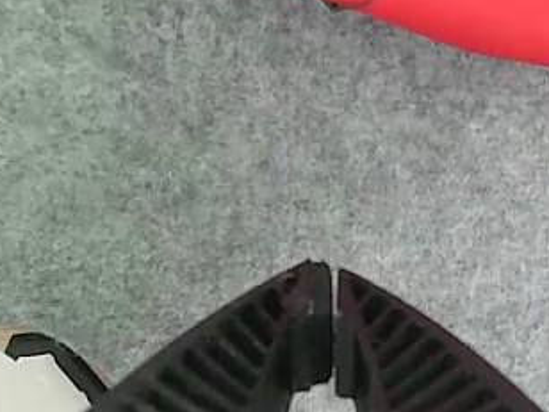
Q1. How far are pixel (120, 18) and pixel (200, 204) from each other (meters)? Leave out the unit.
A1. 0.059

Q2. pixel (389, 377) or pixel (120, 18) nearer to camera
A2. pixel (389, 377)

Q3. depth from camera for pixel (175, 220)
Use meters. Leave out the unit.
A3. 0.253

